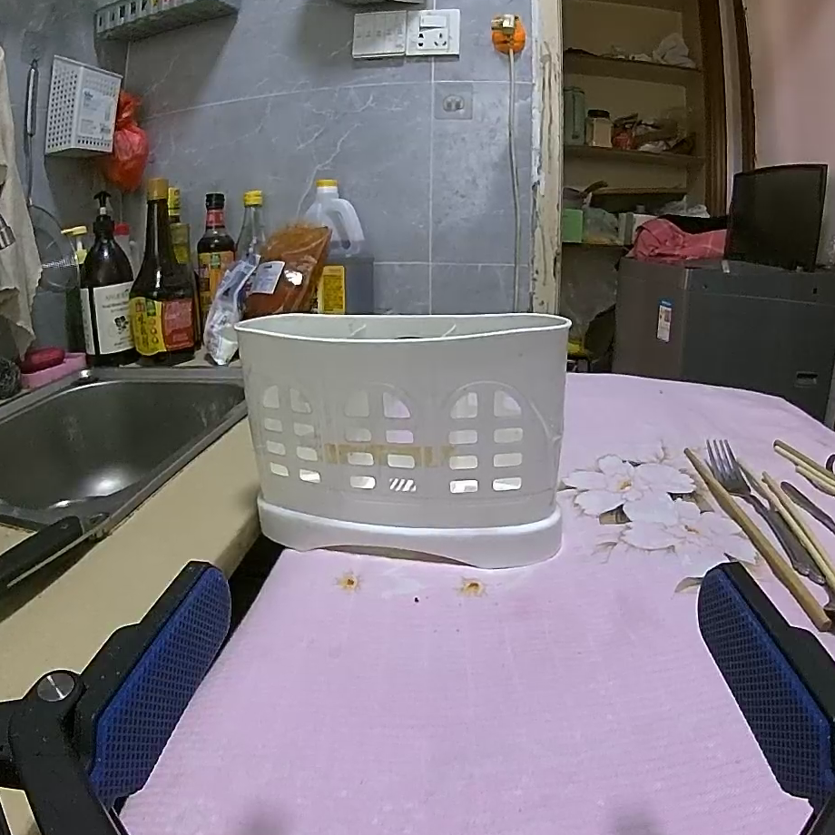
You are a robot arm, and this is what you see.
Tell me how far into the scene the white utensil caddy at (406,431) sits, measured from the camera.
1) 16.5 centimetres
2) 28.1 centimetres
2) 28.1 centimetres

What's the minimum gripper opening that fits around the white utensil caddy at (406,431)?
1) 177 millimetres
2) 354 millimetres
1) 177 millimetres

